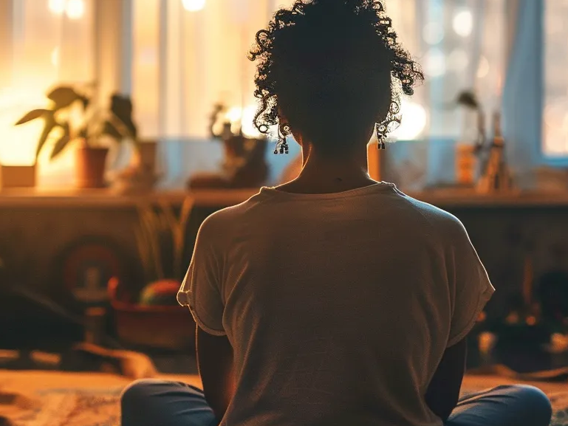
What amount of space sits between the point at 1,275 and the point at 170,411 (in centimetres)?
251

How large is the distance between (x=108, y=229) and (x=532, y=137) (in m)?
1.46

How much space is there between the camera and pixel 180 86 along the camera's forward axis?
378 centimetres

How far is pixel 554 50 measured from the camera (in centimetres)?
373

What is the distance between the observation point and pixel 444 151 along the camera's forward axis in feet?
12.3

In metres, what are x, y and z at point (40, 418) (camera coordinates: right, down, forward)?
(-0.51, 0.43, 2.36)

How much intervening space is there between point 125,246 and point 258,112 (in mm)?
2549

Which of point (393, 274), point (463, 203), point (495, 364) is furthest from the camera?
point (463, 203)

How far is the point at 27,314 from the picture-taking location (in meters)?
3.81

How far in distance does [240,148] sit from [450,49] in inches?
30.0

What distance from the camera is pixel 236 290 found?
117 centimetres

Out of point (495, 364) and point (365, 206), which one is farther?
point (495, 364)

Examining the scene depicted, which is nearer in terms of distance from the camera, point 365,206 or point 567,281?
point 365,206

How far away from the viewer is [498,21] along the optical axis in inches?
145

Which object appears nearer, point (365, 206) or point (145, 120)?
point (365, 206)

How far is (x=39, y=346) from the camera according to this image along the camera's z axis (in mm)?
3433

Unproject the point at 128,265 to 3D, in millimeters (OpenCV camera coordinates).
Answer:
(-523, 176, 3786)

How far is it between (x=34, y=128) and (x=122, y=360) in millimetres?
1109

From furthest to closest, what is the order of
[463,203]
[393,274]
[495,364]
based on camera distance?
[463,203] > [495,364] > [393,274]

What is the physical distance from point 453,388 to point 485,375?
165cm

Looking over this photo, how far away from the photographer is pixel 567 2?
3.73 meters

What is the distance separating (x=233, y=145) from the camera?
3671 millimetres

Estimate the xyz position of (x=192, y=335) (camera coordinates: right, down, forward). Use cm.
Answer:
(-27, 36, 333)
